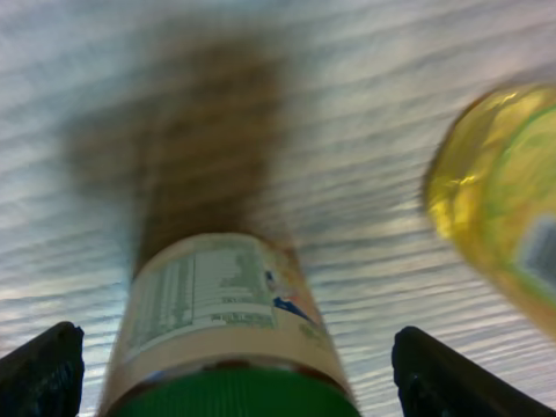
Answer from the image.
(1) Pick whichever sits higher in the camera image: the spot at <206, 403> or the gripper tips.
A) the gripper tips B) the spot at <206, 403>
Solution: A
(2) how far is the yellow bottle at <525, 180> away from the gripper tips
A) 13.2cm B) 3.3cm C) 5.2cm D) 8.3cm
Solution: D
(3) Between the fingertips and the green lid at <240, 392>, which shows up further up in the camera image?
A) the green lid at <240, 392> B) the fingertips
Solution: B
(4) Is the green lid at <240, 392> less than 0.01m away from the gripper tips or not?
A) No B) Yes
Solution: A
